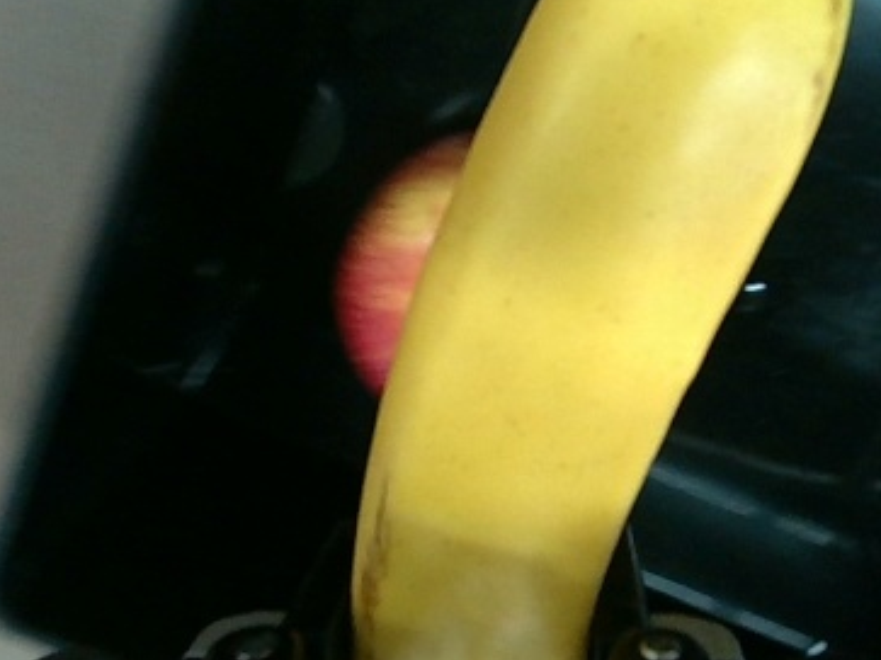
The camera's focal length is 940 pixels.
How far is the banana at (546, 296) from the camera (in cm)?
12.0
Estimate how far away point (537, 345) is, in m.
0.114
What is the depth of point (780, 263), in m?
0.285
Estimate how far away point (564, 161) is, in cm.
10.9
